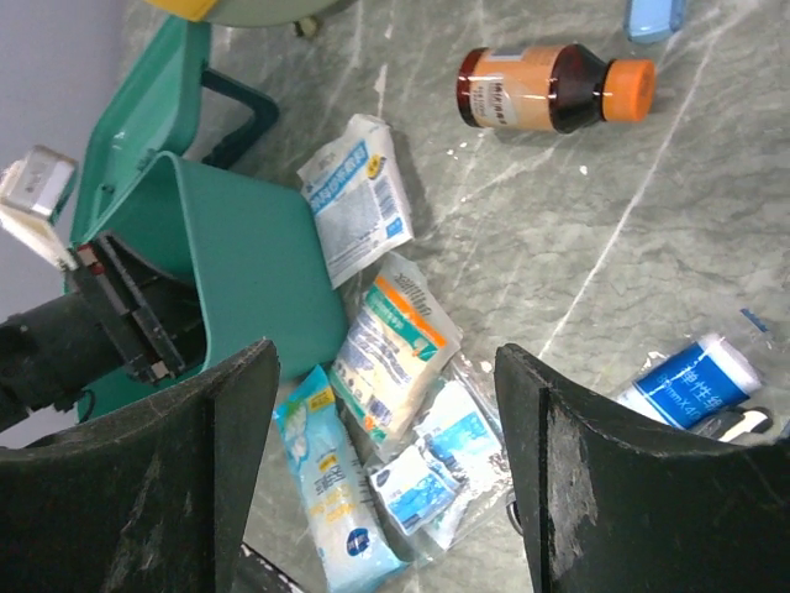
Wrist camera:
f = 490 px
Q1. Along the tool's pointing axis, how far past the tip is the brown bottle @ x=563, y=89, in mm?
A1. Roughly 151 millimetres ahead of the tips.

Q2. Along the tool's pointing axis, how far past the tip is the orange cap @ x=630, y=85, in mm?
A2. Roughly 139 millimetres ahead of the tips.

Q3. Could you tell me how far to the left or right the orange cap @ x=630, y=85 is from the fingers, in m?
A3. Just about 0.110 metres to the right.

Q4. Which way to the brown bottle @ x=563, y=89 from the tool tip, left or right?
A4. Right, as far as I can tell.

